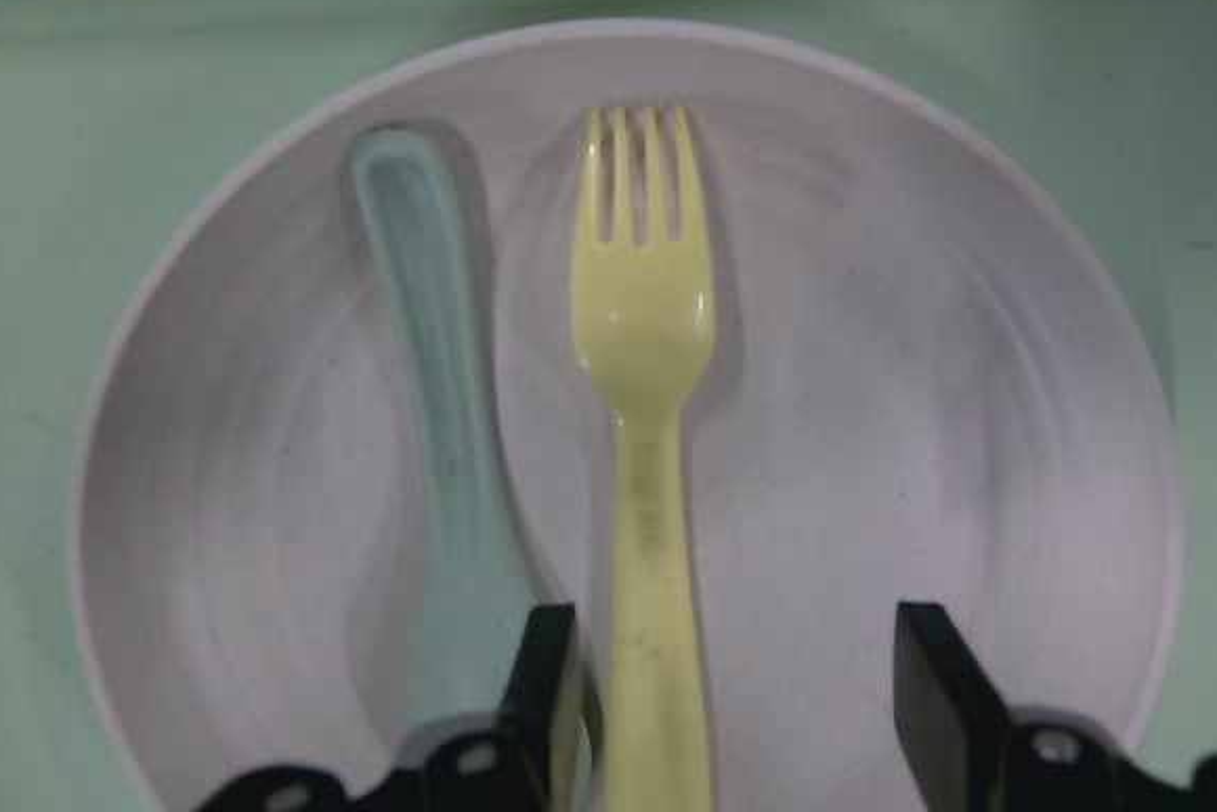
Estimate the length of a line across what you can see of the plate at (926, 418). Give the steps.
Physical span ≈ 18.6 cm
Opposite edges: (91, 413), (1168, 416)
Span in pixels = √((1168 − 91)² + (416 − 413)²) = 1077 px
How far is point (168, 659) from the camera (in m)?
0.185
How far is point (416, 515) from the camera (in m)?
0.193
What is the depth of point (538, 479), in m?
0.193
